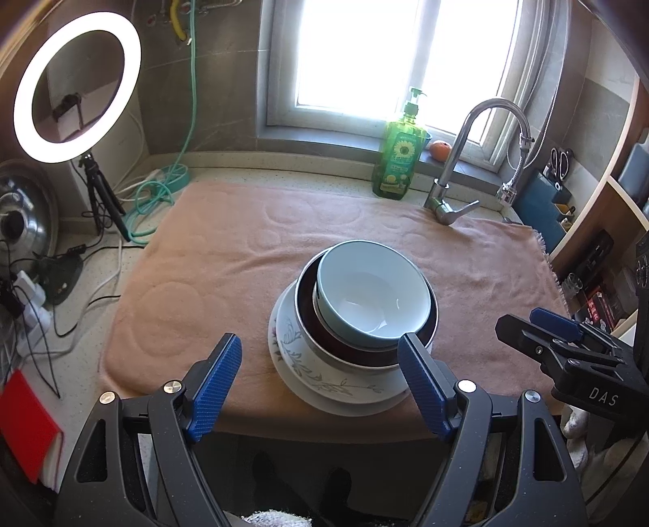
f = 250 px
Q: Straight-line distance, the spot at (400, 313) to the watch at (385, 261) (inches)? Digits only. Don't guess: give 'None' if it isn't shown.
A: None
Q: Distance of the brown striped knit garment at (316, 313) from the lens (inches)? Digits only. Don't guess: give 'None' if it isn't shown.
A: None
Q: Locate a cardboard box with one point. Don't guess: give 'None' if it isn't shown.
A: None
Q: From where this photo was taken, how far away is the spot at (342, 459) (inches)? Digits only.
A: 33.4
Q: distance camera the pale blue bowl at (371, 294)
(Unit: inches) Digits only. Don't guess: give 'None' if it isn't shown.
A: 9.3
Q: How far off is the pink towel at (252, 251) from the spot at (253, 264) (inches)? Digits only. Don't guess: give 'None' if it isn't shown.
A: 1.0
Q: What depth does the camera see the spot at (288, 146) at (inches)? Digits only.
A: 23.1
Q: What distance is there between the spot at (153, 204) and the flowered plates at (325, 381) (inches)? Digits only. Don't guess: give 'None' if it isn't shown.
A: 21.2
